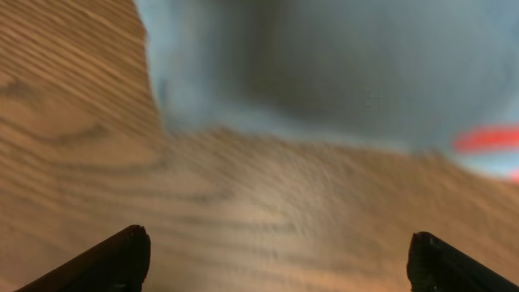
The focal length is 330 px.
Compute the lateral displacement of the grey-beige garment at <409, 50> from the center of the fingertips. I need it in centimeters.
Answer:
right by 4.6cm
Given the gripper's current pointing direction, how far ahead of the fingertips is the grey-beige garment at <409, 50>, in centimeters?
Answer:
about 4.5cm
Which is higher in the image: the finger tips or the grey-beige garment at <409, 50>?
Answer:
the grey-beige garment at <409, 50>
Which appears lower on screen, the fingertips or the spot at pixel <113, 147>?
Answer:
the fingertips
